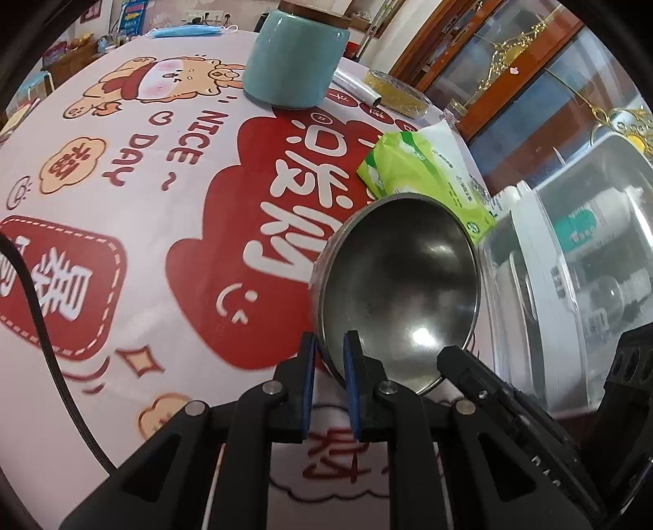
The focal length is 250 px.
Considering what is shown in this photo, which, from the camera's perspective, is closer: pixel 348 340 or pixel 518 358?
pixel 348 340

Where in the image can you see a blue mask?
(188, 30)

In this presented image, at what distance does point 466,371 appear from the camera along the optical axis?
0.379 feet

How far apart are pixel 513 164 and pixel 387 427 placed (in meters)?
0.58

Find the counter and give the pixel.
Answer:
(134, 171)

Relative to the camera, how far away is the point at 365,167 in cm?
23.3

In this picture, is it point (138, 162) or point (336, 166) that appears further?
point (336, 166)

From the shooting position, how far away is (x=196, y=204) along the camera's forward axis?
0.549ft

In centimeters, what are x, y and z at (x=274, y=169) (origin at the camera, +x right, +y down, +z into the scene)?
(-4.6, -9.7, 20.9)

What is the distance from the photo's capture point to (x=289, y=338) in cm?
15.8

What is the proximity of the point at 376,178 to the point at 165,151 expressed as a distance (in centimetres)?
20.3

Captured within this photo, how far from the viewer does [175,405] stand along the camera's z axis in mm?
114

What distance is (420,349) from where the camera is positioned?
0.14 metres

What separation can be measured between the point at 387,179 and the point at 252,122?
6.16 inches

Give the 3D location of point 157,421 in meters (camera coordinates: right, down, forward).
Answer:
(-0.099, 0.085, 0.105)

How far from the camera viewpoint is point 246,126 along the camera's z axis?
220 mm

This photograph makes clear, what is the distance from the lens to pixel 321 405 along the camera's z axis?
0.486 ft

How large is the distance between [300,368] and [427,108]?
19.56 inches

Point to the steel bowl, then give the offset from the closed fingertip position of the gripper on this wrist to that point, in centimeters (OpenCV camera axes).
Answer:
(400, 285), offset (4.6, -2.9, 1.9)

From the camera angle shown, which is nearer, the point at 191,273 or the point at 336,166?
the point at 191,273

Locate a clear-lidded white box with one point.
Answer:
[571, 245]

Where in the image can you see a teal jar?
(293, 57)
